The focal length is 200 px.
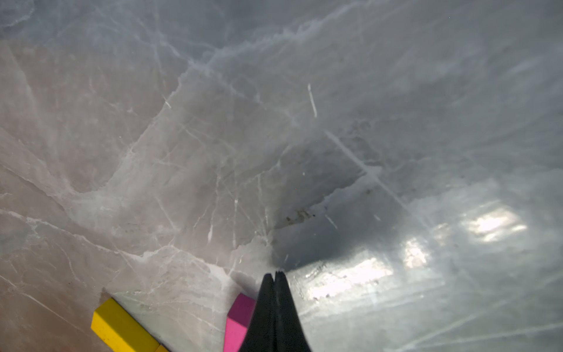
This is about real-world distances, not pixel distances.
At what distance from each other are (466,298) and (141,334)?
0.742ft

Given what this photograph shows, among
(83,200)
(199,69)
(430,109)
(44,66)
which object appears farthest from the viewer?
(83,200)

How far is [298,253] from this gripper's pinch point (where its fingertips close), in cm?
1.7

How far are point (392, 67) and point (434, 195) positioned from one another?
0.143 feet

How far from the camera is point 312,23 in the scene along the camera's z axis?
0.068m

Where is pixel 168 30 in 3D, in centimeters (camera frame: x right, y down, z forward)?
(-4.7, -5.8, 8.7)

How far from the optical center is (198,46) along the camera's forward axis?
0.084m

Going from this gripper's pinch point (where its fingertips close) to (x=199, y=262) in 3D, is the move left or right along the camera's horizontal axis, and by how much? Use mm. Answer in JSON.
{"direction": "left", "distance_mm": 48}

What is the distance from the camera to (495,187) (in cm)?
6.3

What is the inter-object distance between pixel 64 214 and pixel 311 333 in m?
0.209

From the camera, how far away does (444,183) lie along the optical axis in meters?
0.068

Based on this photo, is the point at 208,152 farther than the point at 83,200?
No

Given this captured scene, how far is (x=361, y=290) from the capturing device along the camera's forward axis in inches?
3.54

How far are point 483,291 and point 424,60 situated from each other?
8.1 cm

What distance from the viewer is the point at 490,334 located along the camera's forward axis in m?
0.076

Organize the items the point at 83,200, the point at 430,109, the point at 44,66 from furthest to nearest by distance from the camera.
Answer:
1. the point at 83,200
2. the point at 44,66
3. the point at 430,109

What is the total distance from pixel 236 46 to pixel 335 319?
0.127 meters

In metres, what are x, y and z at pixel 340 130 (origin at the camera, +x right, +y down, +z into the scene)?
(0.024, -0.015, 0.074)

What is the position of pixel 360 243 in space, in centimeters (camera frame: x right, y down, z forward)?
(3.6, 2.9, 8.4)

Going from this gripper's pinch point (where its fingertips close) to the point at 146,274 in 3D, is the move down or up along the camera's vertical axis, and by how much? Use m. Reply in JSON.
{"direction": "down", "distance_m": 0.020}

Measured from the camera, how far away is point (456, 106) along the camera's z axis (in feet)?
0.200

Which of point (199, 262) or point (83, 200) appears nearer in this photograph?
point (199, 262)

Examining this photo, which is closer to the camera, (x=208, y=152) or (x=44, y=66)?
(x=208, y=152)

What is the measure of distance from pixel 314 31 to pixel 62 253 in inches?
10.72

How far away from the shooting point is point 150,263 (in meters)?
0.141

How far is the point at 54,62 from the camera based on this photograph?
117 mm

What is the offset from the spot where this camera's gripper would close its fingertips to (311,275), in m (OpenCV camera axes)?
(0.017, -0.003, 0.002)
